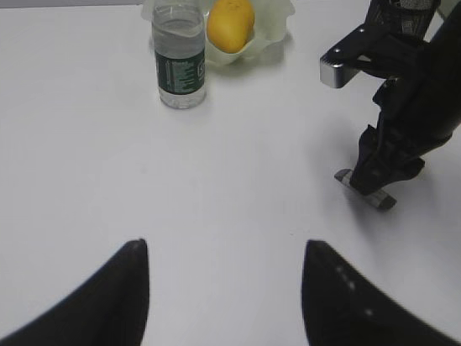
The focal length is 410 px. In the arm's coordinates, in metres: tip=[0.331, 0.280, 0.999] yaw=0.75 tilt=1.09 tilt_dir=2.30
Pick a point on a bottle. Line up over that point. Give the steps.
Bottle: pixel (179, 39)
Where the gripper would land: below the image
Gap right in the image ≈ -0.038 m
Gap up in the image ≈ 0.330 m
Image right, in the arm's axes = (cos(yaw), sin(yaw)) = (cos(0.75), sin(0.75)) = (0.732, 0.682)
Image up, in the arm's axes = (-sin(yaw), cos(yaw)) = (-0.682, 0.732)
Move = gap right × image right + gap up × image up = -0.038 × (0.732, 0.682) + 0.330 × (-0.682, 0.732) = (-0.253, 0.216) m
Goal = tip + move = (0.331, 0.280) + (-0.253, 0.216) = (0.078, 0.496) m
Distance to move = √((-0.253)² + 0.216²) = 0.333 m
Already lined up (within 0.02 m)? 0.333 ≥ 0.02, so no
